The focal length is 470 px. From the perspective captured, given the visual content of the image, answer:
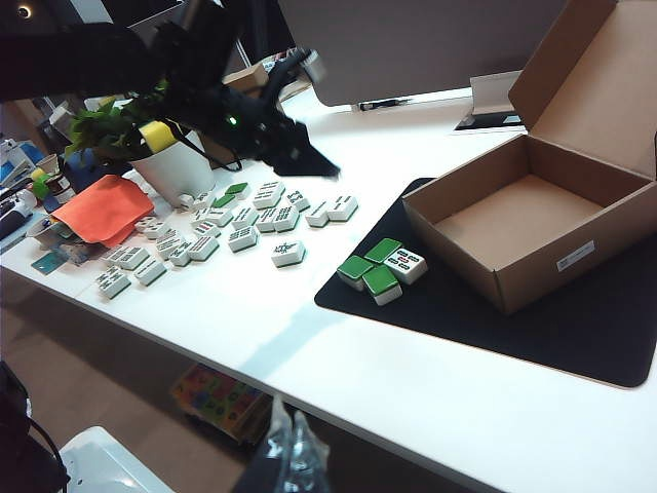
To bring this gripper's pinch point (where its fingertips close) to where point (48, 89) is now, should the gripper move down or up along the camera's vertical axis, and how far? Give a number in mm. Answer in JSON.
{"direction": "up", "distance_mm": 167}

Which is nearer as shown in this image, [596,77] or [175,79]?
[175,79]

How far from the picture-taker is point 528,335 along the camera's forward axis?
439 mm

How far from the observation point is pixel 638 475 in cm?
31.9

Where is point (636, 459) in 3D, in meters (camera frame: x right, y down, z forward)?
(0.212, 0.150, 0.327)

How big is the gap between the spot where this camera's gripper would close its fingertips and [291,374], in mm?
437

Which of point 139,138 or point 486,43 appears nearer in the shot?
point 486,43

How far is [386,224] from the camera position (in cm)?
67.9

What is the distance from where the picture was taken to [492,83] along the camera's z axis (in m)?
0.845

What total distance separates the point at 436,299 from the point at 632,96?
0.304m

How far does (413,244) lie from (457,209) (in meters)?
0.081

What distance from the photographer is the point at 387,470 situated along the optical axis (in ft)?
3.889

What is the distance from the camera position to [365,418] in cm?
43.8

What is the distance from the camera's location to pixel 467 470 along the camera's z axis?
36.6 centimetres

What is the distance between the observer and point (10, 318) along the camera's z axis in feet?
8.826

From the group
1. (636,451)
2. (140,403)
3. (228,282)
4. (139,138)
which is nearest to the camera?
(636,451)

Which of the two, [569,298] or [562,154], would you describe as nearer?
[569,298]

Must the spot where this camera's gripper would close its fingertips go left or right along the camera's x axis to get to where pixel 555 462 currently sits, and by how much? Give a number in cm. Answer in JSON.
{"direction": "right", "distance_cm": 17.2}

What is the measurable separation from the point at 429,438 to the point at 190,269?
0.530 m

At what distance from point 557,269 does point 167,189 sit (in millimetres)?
813

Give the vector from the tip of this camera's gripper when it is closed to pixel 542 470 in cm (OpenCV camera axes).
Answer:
(16.2, 12.9, 25.0)

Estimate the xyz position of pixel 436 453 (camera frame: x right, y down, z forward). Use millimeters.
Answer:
(84, 171, 386)

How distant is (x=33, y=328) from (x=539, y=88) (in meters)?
2.723

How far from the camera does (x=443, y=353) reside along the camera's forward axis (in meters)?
0.461

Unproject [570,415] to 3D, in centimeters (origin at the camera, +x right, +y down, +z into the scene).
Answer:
(18.5, 13.4, 36.9)

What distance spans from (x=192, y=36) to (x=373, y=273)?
1.040 feet

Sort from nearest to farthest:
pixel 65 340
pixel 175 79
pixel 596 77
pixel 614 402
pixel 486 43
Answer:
1. pixel 614 402
2. pixel 175 79
3. pixel 596 77
4. pixel 486 43
5. pixel 65 340
